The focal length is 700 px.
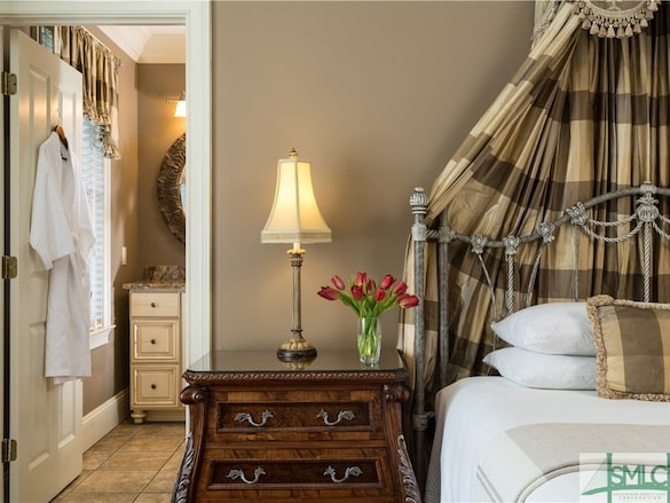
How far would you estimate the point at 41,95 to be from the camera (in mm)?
3334

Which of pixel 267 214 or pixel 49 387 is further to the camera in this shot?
pixel 49 387

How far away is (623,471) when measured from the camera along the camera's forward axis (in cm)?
152

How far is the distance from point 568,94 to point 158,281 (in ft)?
11.3

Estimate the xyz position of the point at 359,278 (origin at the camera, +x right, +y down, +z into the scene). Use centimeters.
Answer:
(9, 10, 248)

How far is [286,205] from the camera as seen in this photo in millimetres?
2589

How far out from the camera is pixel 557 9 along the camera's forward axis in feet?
8.64

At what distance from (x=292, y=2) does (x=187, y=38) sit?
1.49 ft

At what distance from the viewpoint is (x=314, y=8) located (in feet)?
9.40

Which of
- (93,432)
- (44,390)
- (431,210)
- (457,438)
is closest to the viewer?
(457,438)

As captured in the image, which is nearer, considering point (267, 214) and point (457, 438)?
point (457, 438)

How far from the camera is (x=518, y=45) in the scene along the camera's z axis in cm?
286

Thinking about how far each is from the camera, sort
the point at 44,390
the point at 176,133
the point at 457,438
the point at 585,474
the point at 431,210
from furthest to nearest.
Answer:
the point at 176,133 → the point at 44,390 → the point at 431,210 → the point at 457,438 → the point at 585,474

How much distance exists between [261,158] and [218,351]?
0.80 metres

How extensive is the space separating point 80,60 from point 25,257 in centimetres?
150

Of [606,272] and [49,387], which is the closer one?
[606,272]

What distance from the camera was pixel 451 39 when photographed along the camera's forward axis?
286 centimetres

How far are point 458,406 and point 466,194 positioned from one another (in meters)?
0.86

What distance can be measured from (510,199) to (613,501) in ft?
4.89

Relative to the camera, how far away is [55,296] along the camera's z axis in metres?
3.39

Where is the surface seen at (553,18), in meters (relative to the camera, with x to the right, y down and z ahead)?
(0.82, -0.88, 2.64)

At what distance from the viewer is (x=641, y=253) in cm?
272

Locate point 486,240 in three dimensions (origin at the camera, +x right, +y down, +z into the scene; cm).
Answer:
(58, -4, 270)
